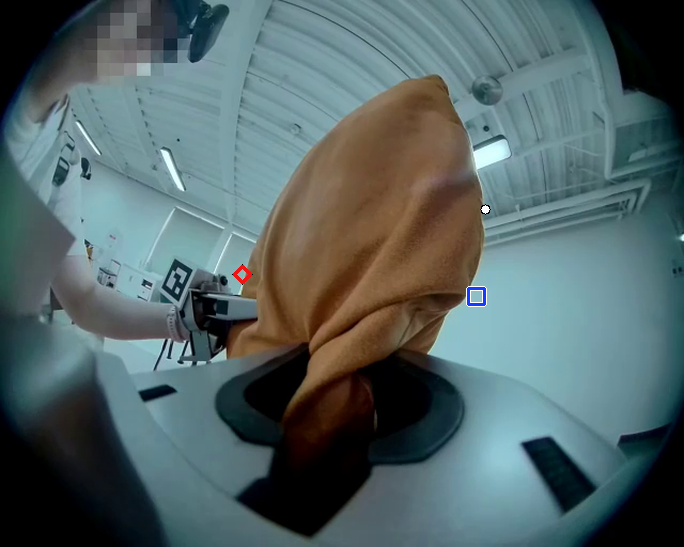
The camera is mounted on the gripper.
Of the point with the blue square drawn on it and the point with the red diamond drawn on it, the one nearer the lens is the point with the blue square drawn on it.
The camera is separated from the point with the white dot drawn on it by 1.6 metres.
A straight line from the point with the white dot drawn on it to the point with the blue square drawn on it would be 1.1 metres long.
